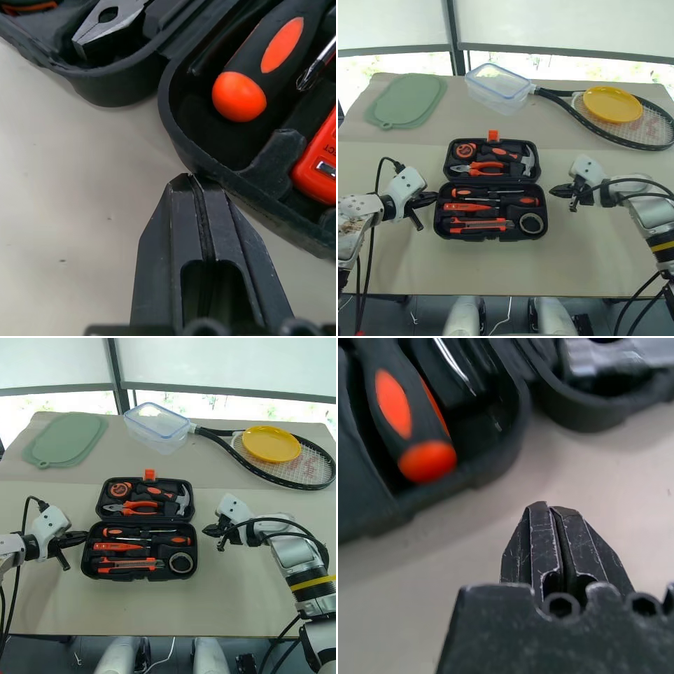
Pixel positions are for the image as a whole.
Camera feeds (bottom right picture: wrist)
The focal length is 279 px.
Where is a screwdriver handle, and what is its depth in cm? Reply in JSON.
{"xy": [406, 422], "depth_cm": 10.8}
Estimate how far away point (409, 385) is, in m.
0.115
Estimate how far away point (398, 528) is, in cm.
12.0
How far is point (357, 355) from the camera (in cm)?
12.1
